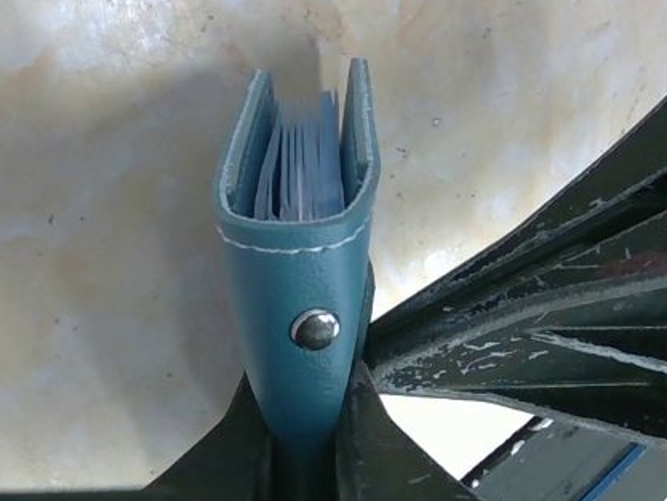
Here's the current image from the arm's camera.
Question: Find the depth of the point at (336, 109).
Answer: Approx. 13.5 centimetres

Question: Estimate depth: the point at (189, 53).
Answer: Approx. 14.6 centimetres

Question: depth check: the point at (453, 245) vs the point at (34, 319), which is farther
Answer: The point at (453, 245)

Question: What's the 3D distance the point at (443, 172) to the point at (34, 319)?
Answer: Approx. 11.8 centimetres

